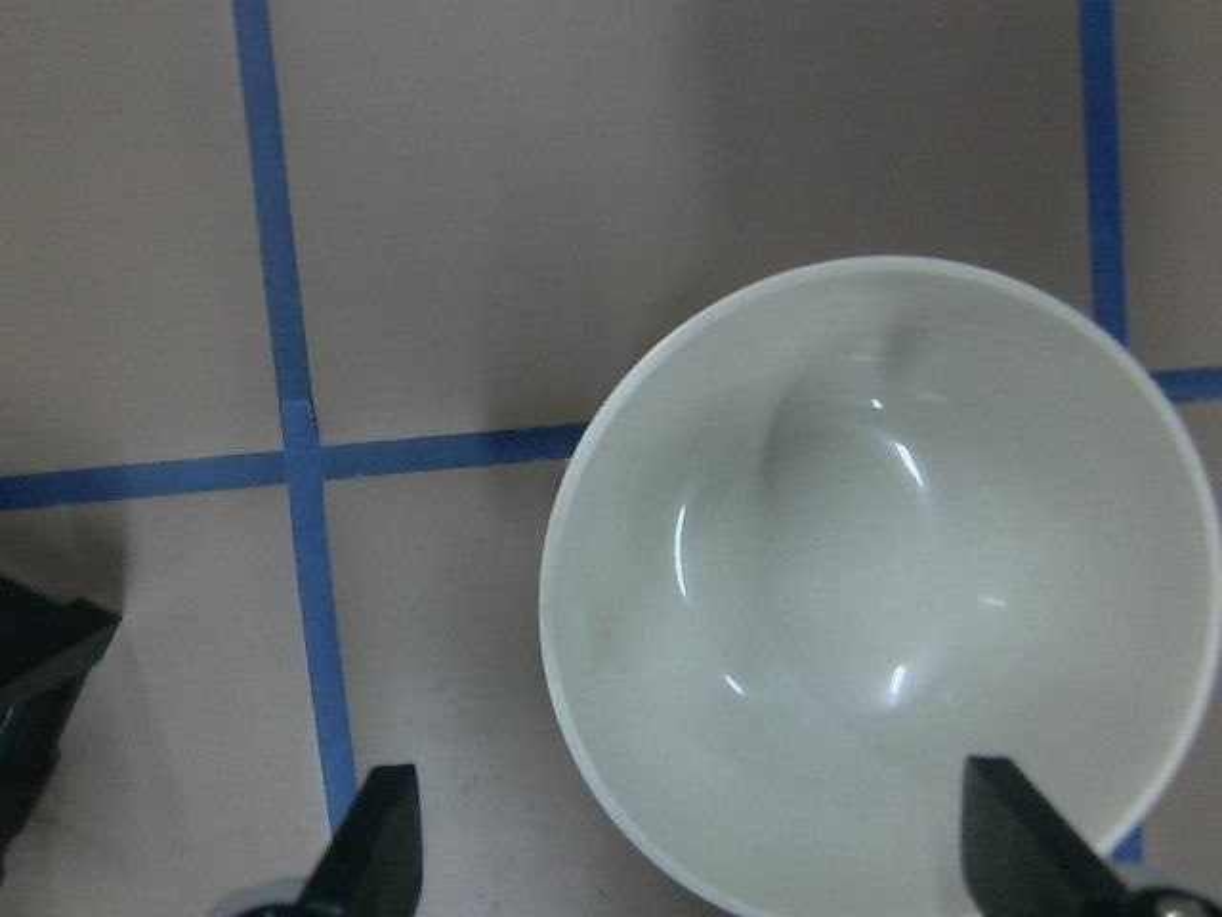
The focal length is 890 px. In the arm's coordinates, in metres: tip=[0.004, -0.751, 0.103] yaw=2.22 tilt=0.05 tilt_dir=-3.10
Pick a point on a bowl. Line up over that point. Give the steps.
Bowl: at (884, 526)
Going straight down, the gripper lands at: (653, 643)
Gap right in the picture ≈ 0.069 m
Gap up in the picture ≈ 0.030 m
Picture right, in the arm's axes = (cos(yaw), sin(yaw)) = (cos(2.22), sin(2.22)) = (-0.605, 0.797)
Picture up, in the arm's axes = (-sin(yaw), cos(yaw)) = (-0.797, -0.605)
Move = gap right × picture right + gap up × picture up = 0.069 × (-0.605, 0.797) + 0.030 × (-0.797, -0.605) = (-0.066, 0.037) m
Goal = tip + move = (0.004, -0.751) + (-0.066, 0.037) = (-0.062, -0.714) m
Distance to move = √((-0.066)² + 0.037²) = 0.076 m
Lined up before the move (within 0.02 m)? 0.076 ≥ 0.02, so no
